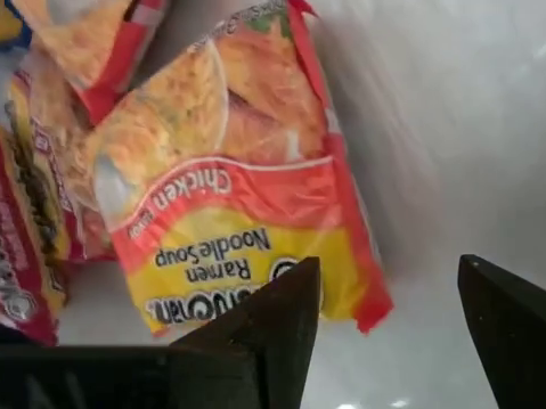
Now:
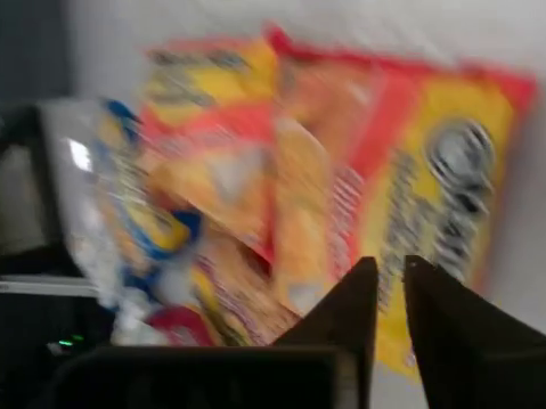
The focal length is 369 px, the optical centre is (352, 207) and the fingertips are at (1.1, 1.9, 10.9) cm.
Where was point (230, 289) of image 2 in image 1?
[46, 127]
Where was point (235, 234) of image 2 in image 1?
[59, 62]
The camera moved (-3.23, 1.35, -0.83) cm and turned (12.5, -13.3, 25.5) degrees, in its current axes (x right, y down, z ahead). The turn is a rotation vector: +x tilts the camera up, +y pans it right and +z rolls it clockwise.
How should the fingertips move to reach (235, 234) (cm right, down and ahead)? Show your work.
Match in image 1: (59, 62)
Lens distortion: small
With the camera's turn undone = (59, 62) rotated by (-12.5, 13.3, -25.5) degrees = (171, 259)
Shift in x = 171 - 235 = -64 px
Pixels from centre = 171 - 352 = -181 px
Depth = (focal length · move right - pixels from centre · move ahead) / shift = (369 · (-3.23) - (-181) · (-0.83)) / (-64) = (-1191.87 - 150.23) / (-64) = -1342.1 / (-64) = 21.0 cm
Right of the camera = (x - centre x) · depth / focal length = (235 - 352) · 21.0 / 369 = -6.7 cm
Down from the camera = (y - centre y) · depth / focal length = (234 - 207) · 21.0 / 369 = 1.5 cm
From the fingertips = (right, down, depth) - fingertips = (-6.7, 1.5, 21.0) - (1.1, 1.9, 10.9) = (-7.8, -0.4, 10.1) cm
Between the fingers? no
